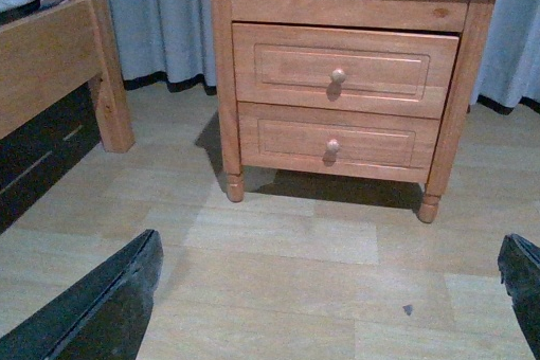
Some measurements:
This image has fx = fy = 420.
(1) Estimate the true distance between the drawer at (389, 73) and the nightstand at (348, 50). Give it in mm.
Solution: 77
(2) Hey, how wide's the drawer at (389, 73)? Give it in mm.
Solution: 135
(3) How long is the drawer at (389, 73) in actual size? Give it in mm.
Solution: 360
